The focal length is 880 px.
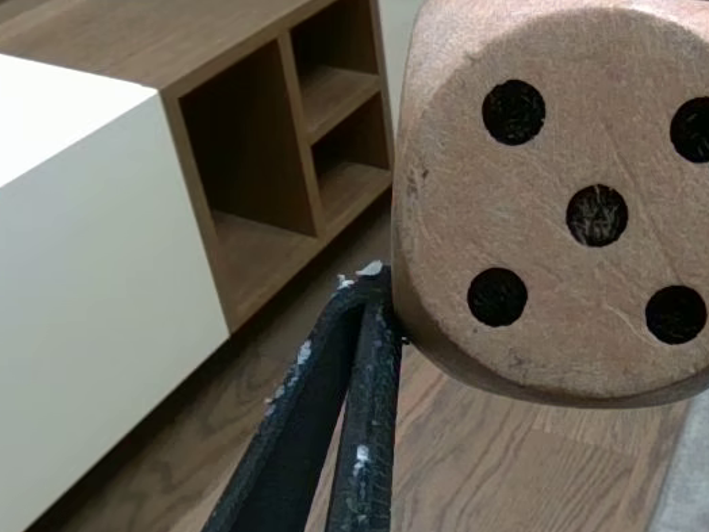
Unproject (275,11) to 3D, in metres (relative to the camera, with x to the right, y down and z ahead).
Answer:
(-0.079, -0.269, 0.984)

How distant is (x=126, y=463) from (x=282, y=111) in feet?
1.429

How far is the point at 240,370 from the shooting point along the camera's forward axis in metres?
1.142

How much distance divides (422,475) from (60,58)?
55.3 centimetres

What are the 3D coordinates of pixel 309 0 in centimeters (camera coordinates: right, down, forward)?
(-4.5, -28.8, 100.4)

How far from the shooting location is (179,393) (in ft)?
3.683

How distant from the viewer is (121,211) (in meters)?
0.829

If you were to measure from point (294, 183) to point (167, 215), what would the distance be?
0.810 feet

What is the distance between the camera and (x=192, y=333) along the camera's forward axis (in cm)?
95.2

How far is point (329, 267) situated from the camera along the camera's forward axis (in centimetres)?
128.3

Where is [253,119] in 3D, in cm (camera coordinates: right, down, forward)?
(-11.1, -16.8, 106.8)

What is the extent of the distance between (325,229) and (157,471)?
14.04 inches

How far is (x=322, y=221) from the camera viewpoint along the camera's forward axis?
1.142 metres

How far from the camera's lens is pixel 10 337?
0.765 meters

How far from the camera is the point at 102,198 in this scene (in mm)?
809

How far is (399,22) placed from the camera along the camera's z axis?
1166 millimetres

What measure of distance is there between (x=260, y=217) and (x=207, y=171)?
8.5 centimetres
